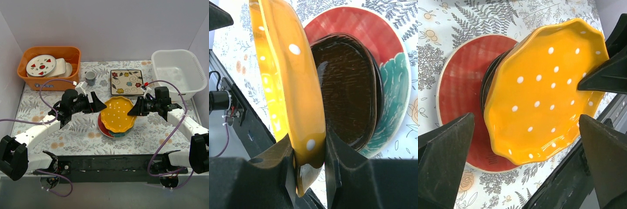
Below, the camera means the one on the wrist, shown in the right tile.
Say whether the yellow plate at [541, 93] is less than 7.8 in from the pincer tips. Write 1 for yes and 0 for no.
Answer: 1
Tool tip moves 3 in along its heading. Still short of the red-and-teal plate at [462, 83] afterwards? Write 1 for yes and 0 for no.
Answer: 1
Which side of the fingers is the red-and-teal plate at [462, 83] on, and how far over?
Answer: left: 3.6 in
